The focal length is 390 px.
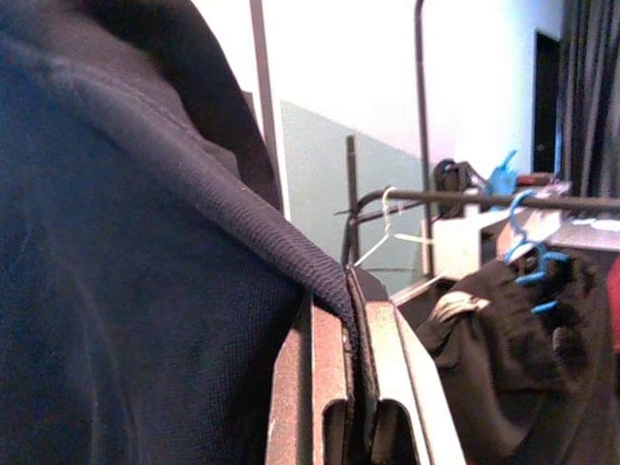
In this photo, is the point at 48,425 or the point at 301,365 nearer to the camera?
the point at 301,365

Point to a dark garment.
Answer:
(503, 319)

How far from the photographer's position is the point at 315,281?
0.259 ft

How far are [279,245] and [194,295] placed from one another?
2.7 cm

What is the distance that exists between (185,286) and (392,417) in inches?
2.18

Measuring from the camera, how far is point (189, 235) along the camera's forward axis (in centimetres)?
9.4

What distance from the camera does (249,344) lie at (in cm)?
8.2

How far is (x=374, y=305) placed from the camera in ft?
0.259

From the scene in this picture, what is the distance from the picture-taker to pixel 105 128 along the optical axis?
0.309ft

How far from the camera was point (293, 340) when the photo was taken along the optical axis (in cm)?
7.1

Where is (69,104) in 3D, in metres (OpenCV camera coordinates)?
(-0.060, -0.030, 0.098)

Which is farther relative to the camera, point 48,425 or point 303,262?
point 48,425

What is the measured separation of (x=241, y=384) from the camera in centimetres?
8.2

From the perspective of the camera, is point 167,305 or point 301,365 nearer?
point 301,365

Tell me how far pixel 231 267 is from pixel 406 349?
0.041 m

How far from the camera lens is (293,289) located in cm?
8.5

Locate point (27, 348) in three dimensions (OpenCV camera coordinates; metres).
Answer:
(-0.093, 0.041, 0.129)

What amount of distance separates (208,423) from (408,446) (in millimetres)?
42
